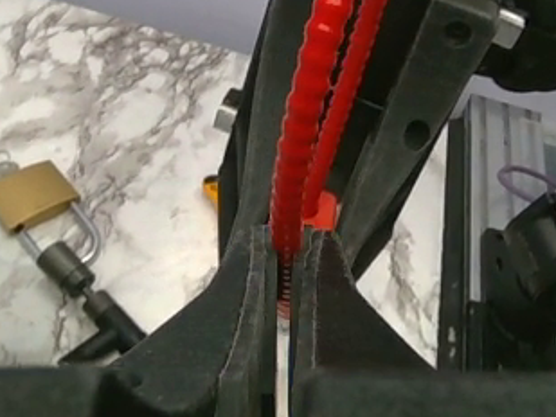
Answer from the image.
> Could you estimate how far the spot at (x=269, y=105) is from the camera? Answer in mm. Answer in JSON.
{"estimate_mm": 214}
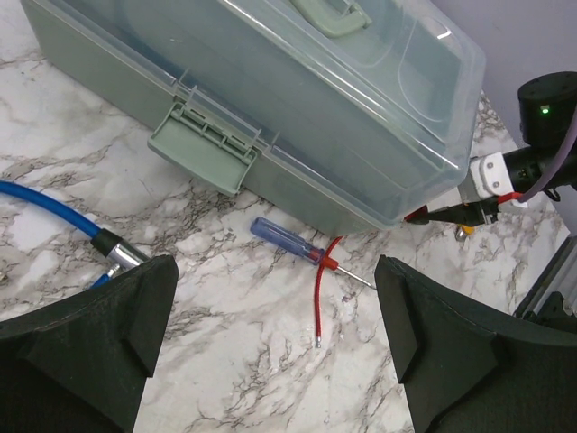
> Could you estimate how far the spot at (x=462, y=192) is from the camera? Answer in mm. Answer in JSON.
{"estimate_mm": 388}
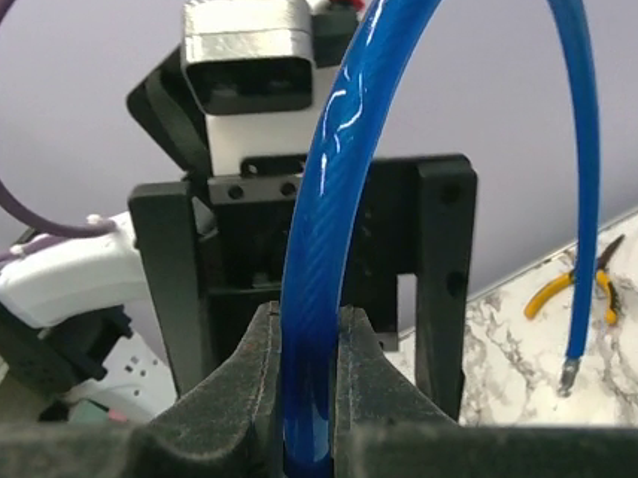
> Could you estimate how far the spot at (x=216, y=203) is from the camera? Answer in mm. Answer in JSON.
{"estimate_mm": 224}
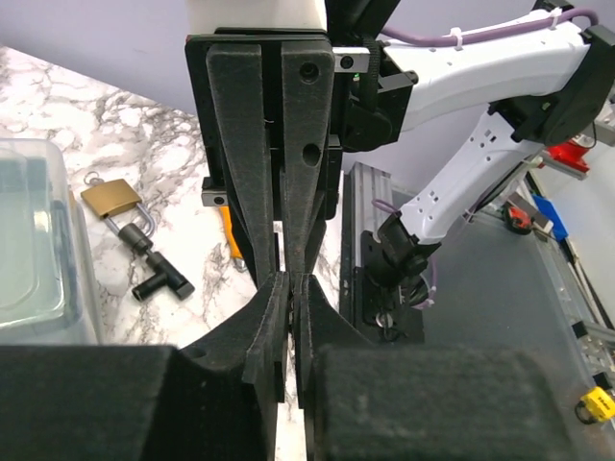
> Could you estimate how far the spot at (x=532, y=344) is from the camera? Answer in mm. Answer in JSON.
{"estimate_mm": 713}
